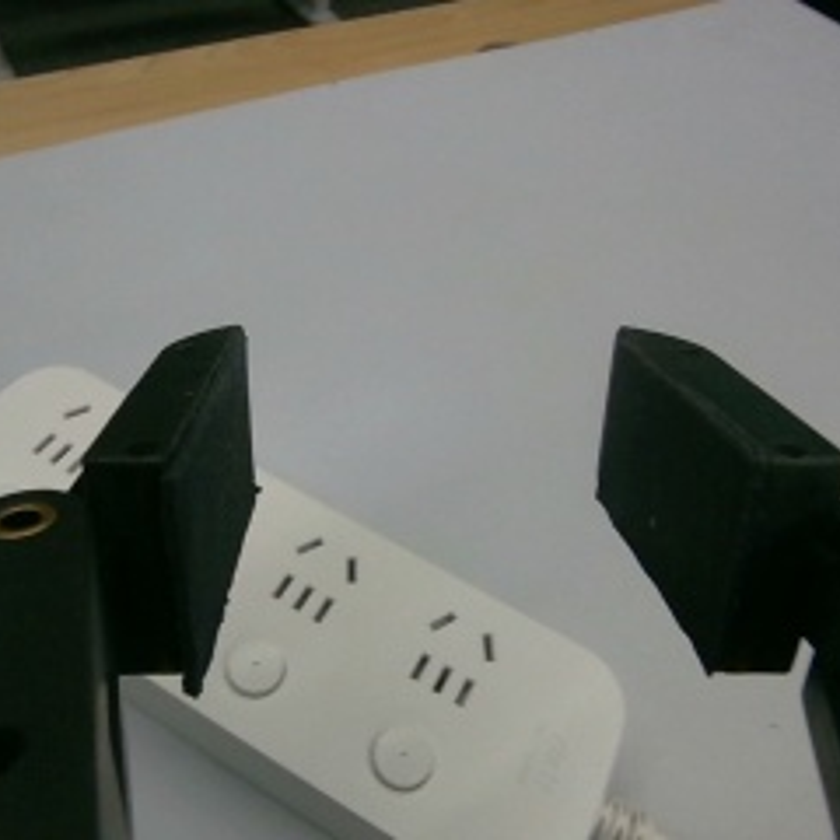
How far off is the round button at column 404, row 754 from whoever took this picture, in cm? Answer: Around 17.9 cm
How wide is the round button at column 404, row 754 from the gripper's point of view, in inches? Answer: Around 0.6 in
